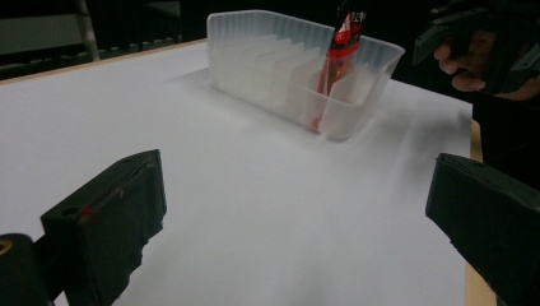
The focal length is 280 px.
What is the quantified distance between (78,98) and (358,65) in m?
0.36

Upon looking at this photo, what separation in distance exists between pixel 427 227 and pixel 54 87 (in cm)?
44.1

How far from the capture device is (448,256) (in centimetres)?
21.1

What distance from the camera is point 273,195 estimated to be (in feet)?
0.79

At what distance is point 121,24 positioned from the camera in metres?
2.18

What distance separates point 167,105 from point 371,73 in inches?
10.84

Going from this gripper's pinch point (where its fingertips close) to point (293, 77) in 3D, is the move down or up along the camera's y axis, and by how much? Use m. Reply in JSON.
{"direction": "up", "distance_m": 0.093}

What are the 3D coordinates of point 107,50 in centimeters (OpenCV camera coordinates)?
(-128.0, -81.1, 216.1)

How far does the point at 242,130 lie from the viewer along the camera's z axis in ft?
1.04

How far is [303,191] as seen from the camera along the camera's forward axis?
249mm

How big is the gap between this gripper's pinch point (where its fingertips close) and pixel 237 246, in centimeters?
10.5

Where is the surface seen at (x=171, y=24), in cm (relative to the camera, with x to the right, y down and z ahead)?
(-89.9, -116.7, 250.0)

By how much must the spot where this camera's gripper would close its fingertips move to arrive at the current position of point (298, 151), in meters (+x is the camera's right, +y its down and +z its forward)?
(0.021, -0.010, 0.185)

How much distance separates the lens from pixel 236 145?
0.29 meters

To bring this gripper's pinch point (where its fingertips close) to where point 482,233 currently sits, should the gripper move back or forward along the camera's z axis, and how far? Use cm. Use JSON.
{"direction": "back", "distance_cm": 4.4}

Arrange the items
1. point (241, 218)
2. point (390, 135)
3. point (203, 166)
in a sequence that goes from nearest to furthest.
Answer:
point (241, 218) → point (203, 166) → point (390, 135)

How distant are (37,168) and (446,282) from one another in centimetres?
32.9

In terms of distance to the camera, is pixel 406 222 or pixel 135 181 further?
pixel 406 222

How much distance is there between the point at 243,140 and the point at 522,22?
11.24 inches

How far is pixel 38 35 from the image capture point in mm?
1396

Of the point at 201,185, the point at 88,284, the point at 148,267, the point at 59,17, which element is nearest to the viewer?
the point at 88,284

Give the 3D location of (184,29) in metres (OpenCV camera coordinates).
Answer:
(-0.465, -0.665, 1.485)

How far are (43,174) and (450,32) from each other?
394mm

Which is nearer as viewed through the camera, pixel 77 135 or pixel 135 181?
pixel 135 181

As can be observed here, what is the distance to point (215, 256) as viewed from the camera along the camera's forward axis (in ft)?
0.61

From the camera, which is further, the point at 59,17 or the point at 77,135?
the point at 59,17

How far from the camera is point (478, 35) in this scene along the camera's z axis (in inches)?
11.97
